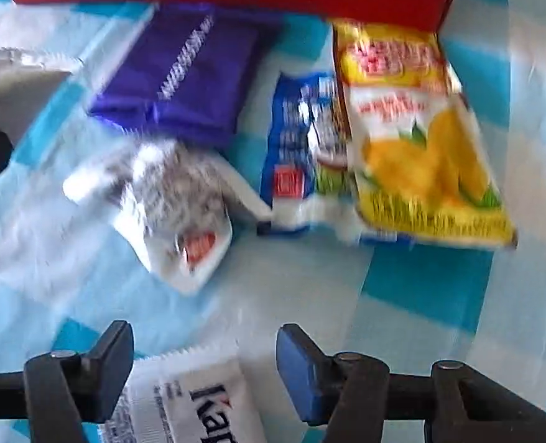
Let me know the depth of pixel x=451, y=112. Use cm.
19.6
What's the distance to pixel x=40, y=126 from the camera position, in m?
0.219
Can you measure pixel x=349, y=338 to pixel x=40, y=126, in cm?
18.5
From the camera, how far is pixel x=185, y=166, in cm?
19.7
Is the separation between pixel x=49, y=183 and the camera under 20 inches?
Yes
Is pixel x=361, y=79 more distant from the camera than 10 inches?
No
